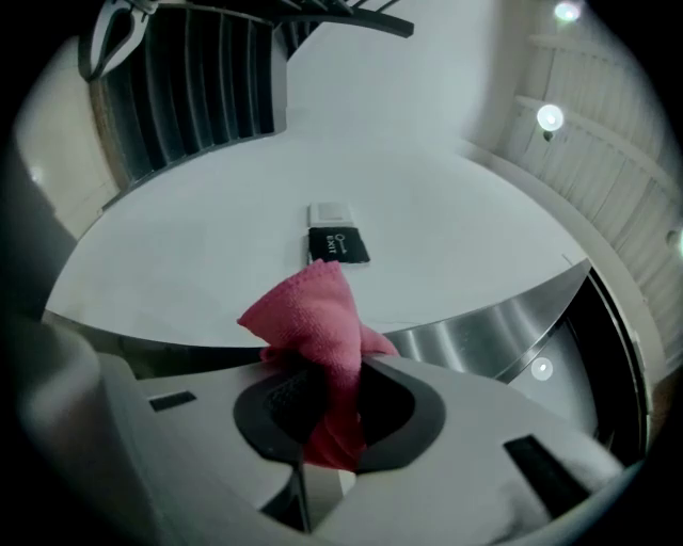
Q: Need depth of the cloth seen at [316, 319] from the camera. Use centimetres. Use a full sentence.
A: In camera coordinates, the cloth seen at [316, 319] has a depth of 8.1 centimetres.
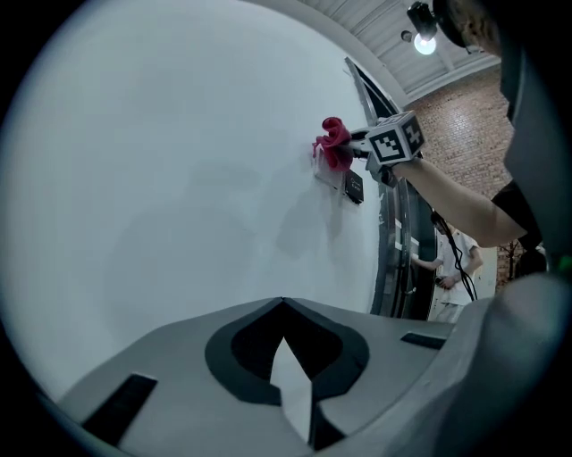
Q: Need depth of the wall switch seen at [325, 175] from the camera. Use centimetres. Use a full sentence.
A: In camera coordinates, the wall switch seen at [325, 175] has a depth of 30.5 centimetres.
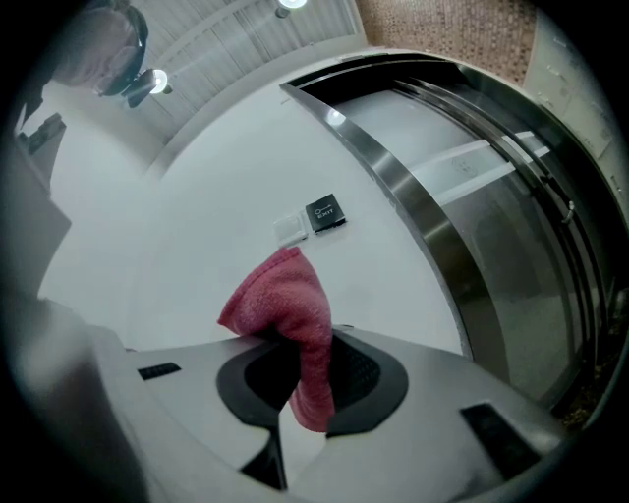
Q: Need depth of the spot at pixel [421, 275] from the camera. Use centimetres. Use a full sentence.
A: In camera coordinates, the spot at pixel [421, 275] has a depth of 24.9 centimetres.
